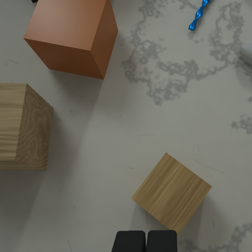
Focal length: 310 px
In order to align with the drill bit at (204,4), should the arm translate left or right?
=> right
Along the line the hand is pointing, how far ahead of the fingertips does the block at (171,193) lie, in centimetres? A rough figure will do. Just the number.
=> 7
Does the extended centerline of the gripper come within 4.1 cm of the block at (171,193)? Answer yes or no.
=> yes
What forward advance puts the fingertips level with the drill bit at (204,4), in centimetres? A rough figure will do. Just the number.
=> 17
